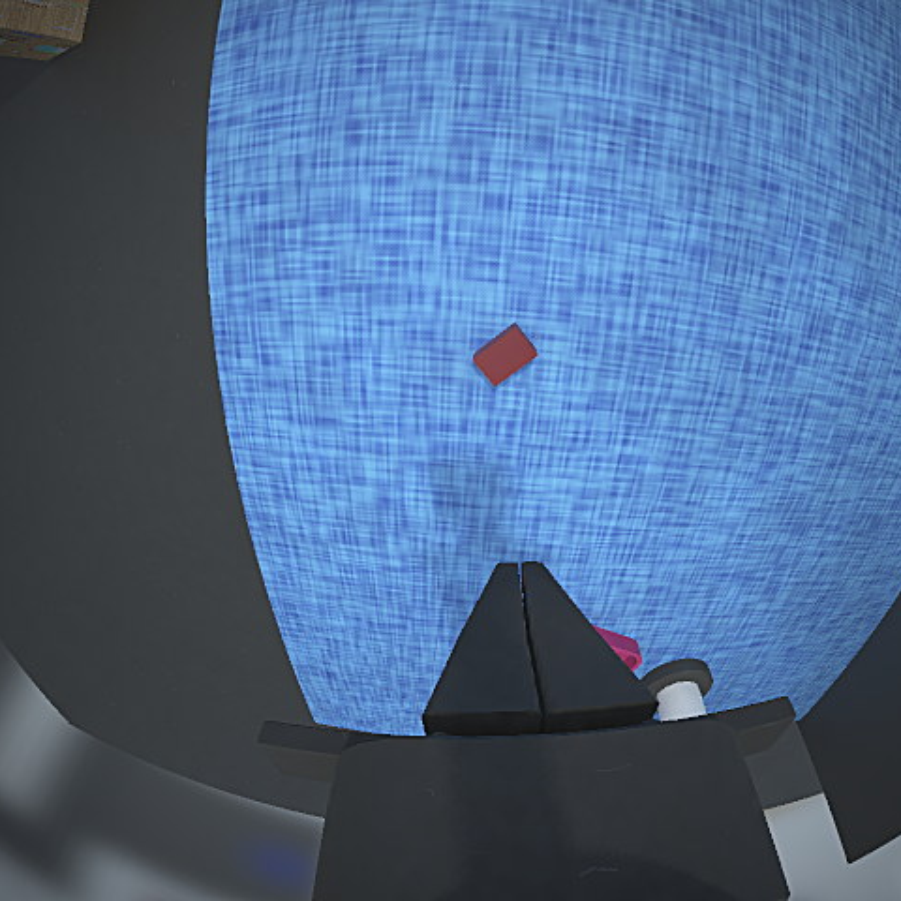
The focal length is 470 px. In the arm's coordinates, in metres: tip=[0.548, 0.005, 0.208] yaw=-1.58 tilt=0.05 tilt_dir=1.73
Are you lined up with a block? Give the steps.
Block: pixel (505, 353)
Going straight down, the gripper lands at: (510, 357)
Error right in the picture: about -0.003 m
Error up in the picture: about 0.002 m
Picture right, in the arm's axes = (cos(yaw), sin(yaw)) = (cos(-1.58), sin(-1.58)) = (-0.009, -1.000)
Picture up, in the arm's axes = (-sin(yaw), cos(yaw)) = (1.000, -0.009)
Move = error right * picture right + error up * picture up = -0.003 * (-0.009, -1.000) + 0.002 * (1.000, -0.009) = (0.002, 0.003) m
Goal = tip + move = (0.548, 0.005) + (0.002, 0.003) = (0.550, 0.008) m
Length of the move = sqrt(0.002^2 + 0.003^2) = 0.004 m
Lined up (within 0.02 m)? 0.004 < 0.02, so yes
